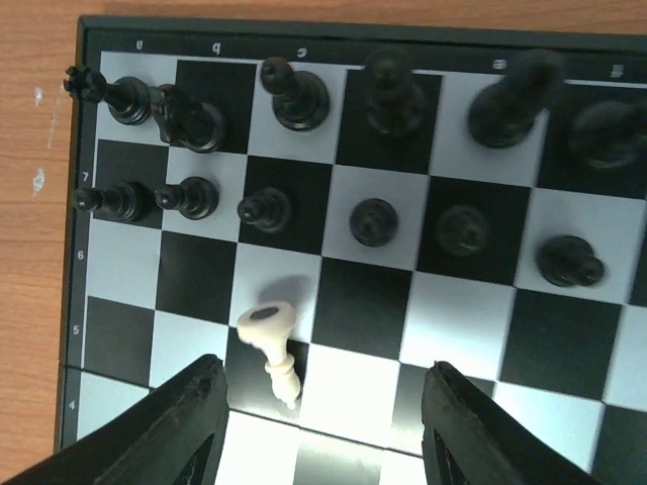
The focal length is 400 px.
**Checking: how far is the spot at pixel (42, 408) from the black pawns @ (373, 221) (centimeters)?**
18.7 centimeters

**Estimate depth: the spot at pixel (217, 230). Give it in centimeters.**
14.5 centimeters

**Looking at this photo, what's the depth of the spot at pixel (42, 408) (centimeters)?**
19.0 centimeters

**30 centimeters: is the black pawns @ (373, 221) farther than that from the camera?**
No

